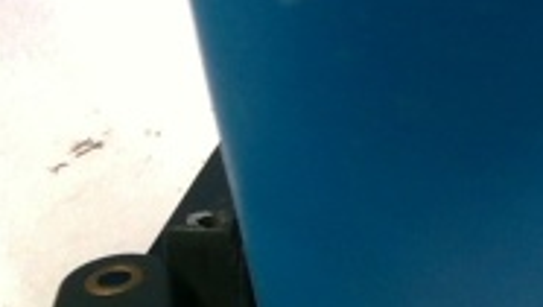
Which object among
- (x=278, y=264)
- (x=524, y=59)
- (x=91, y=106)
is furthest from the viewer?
(x=91, y=106)

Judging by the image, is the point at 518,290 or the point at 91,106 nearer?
the point at 518,290

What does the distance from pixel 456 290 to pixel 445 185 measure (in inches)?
0.47

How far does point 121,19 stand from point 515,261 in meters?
0.220

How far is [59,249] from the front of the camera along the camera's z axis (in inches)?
6.96

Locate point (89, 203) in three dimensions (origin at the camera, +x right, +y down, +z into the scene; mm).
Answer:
(-49, 14, 187)

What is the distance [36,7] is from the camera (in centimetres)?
25.7

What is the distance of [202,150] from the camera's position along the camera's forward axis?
197 mm

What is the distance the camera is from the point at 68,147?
0.203 meters

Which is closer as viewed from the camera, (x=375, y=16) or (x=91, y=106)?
(x=375, y=16)

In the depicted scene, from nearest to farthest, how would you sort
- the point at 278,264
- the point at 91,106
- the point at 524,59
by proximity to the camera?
the point at 524,59
the point at 278,264
the point at 91,106

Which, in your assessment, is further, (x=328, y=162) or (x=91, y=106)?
(x=91, y=106)

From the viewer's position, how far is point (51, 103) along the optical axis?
21.7cm

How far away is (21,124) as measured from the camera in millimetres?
211

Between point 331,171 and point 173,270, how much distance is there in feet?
0.122

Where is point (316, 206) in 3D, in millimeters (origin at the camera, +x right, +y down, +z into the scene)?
(4, 4, 51)

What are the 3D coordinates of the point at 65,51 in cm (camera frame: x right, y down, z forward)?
(-7.1, -3.6, 23.6)

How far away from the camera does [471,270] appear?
5.0 cm

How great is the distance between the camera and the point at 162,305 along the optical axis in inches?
2.78

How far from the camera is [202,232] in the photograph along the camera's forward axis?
0.259 feet
